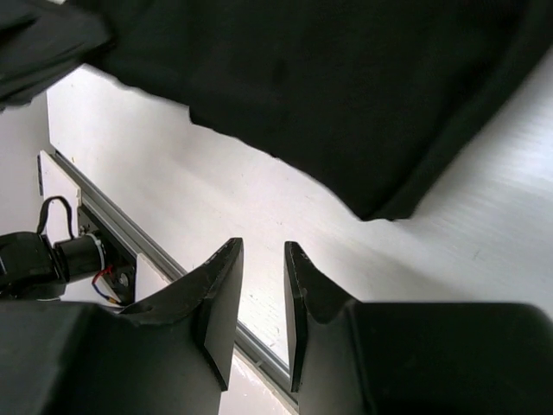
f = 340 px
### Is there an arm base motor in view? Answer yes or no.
yes

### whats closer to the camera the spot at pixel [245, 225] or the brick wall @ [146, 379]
no brick wall in view

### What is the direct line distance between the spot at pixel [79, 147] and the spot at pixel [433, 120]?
0.548m

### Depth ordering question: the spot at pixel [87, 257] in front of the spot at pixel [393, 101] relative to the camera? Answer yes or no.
no

